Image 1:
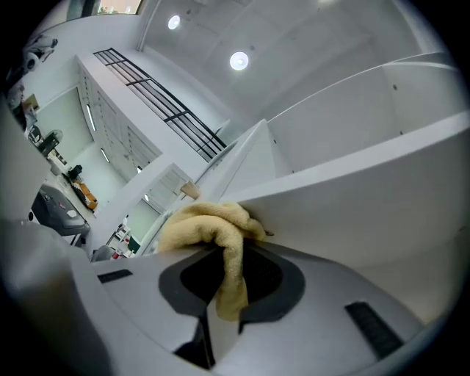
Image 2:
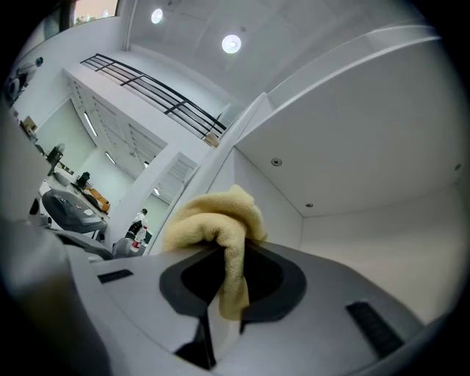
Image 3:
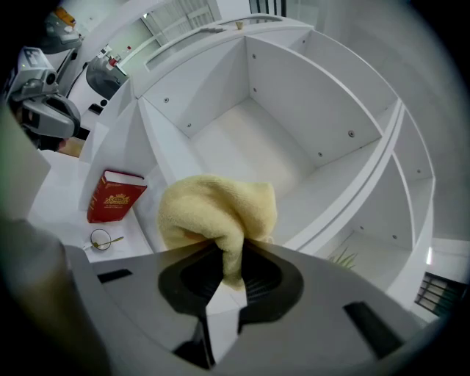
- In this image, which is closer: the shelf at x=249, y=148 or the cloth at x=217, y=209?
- the cloth
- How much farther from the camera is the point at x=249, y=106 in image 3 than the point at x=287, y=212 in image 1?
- 308 millimeters
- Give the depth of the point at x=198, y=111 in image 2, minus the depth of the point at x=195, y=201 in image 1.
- 2176 millimeters
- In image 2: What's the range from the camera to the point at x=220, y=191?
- 125 millimeters
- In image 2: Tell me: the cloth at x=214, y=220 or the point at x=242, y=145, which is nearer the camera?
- the cloth at x=214, y=220
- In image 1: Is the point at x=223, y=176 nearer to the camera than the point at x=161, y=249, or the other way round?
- the point at x=161, y=249
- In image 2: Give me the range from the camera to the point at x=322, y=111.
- 76 millimeters
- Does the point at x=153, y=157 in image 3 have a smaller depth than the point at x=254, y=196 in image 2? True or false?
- false
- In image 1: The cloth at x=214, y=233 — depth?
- 84 millimeters
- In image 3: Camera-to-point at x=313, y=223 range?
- 105 millimeters
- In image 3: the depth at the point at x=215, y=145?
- 390 millimeters
